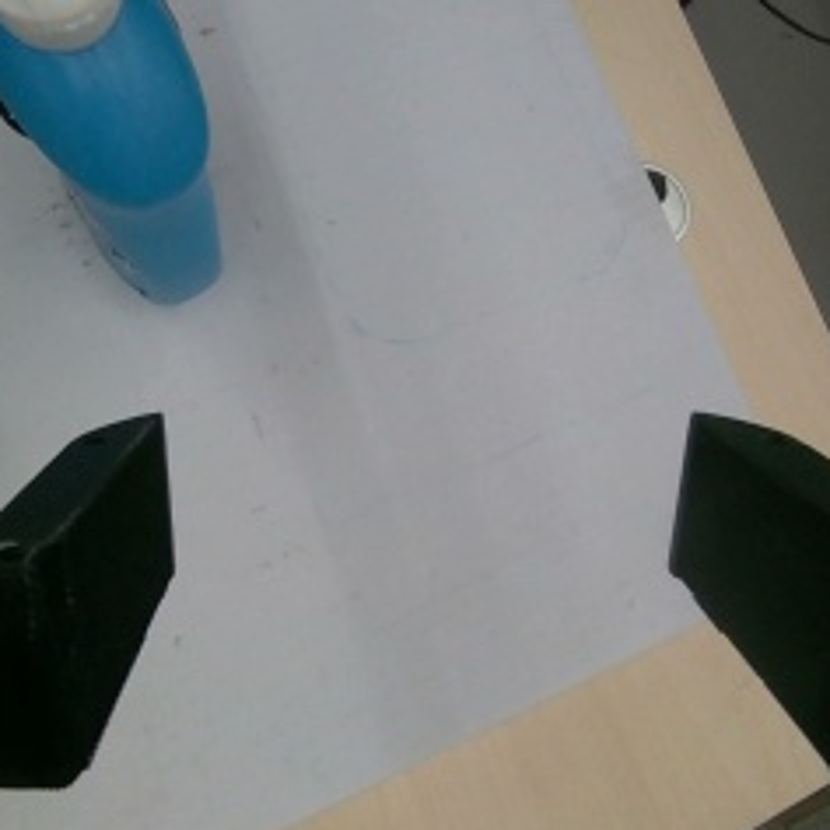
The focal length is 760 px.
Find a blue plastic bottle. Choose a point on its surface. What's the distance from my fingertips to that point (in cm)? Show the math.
Where the fingertips would meet: pixel (412, 463), depth ≈ 11.2 cm
Blue plastic bottle: pixel (82, 61), depth ≈ 19.6 cm
Ahead = object depth − fingertip depth = 19.6 − 11.2 = 8.4 cm
Right of the fingertips ≈ -7.9 cm
Down from the fingertips ≈ -9.9 cm
Distance = √(ahead² + right² + down²) = √(8.4² + (-7.9)² + (-9.9)²) = 15.2 cm
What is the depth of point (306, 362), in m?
0.390
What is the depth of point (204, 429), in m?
0.376
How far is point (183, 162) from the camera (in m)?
0.220
